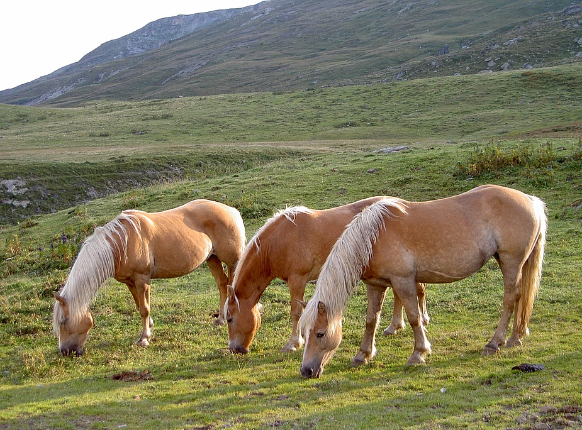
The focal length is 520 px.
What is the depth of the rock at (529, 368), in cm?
602.3
